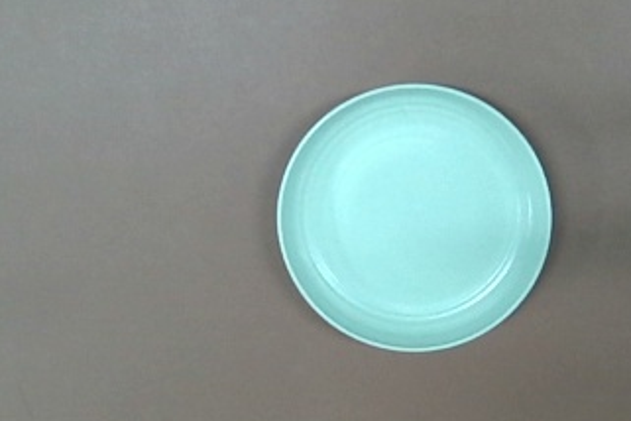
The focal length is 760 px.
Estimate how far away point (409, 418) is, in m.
0.613
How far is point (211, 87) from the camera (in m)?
0.570
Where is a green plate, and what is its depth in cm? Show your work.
Location: (415, 217)
Edges: (278, 218), (551, 218)
Size in the image = 551 - 278 = 273 px
Actual size ≈ 19.9 cm
Depth = focal length × actual size / size in the image = 760 × 19.9 / 273 = 55.4 cm
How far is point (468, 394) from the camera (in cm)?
60.6
